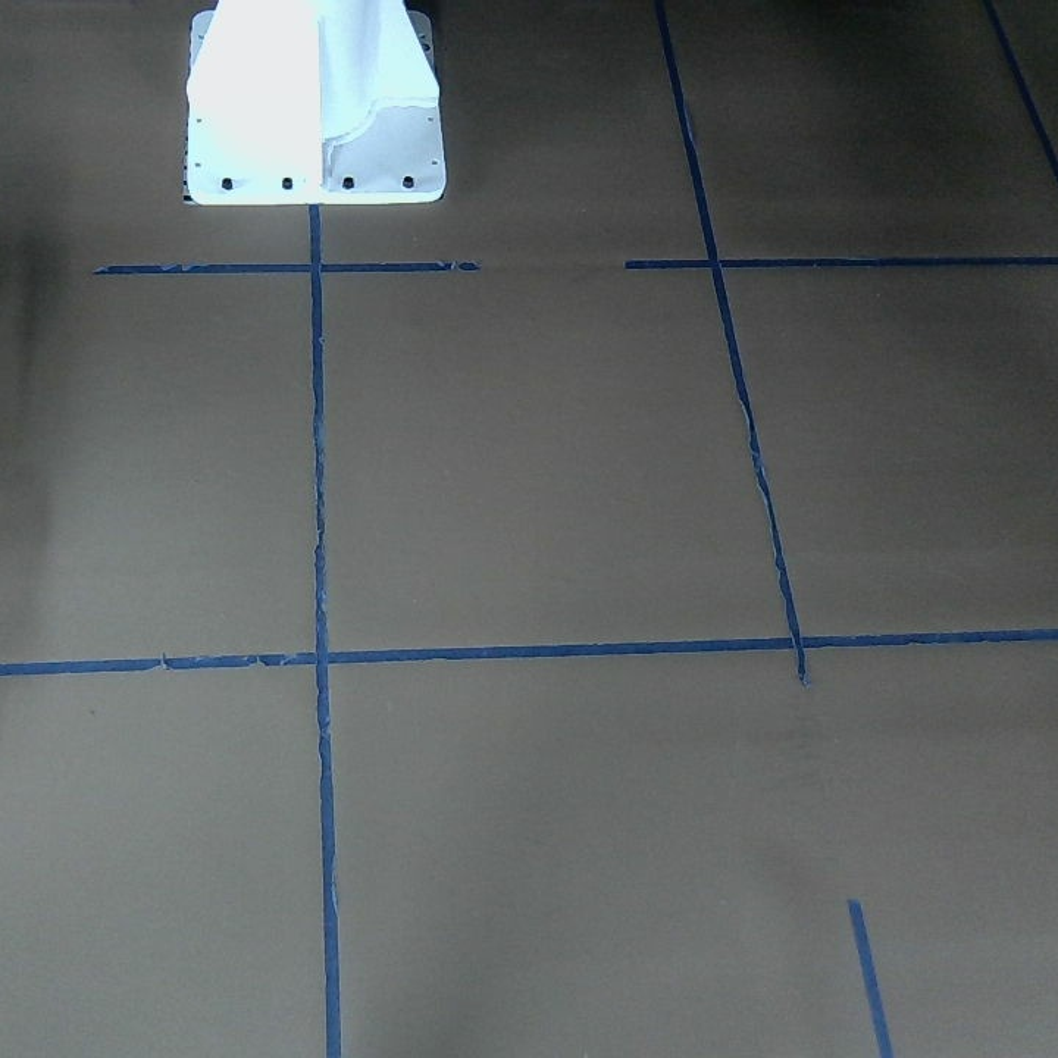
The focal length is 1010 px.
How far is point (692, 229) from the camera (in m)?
1.034
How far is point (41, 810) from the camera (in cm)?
77.8
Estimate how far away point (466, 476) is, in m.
0.909
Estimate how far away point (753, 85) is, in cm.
112.4
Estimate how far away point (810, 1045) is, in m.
0.727
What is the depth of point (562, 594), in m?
0.870
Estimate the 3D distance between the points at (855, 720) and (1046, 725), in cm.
16.3
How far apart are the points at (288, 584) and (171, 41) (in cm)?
65.2
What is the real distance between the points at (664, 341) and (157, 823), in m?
0.633
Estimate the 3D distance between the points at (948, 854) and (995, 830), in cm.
5.1
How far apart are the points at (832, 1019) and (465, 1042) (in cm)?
26.5
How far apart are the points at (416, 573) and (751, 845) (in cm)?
34.0
